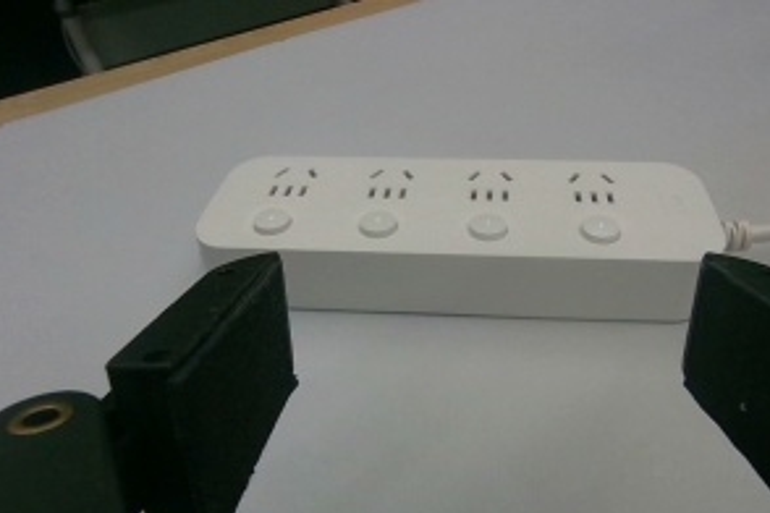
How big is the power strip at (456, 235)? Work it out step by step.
Real span ≈ 19.7 cm
Opposite edges: (197, 229), (721, 243)
Apparent span = sqrt((721 - 197)^2 + (243 - 229)^2) = 524 px
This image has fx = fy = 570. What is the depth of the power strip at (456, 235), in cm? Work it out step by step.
Distance from the camera = focal length * real span / apparent span = 570 * 19.7 / 524 = 21.4 cm
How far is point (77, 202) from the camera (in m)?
0.294
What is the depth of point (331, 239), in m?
0.213
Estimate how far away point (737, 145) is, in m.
0.317
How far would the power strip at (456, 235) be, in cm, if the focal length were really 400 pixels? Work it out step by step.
Distance from the camera = focal length * real span / apparent span = 400 * 19.7 / 524 = 15.0 cm
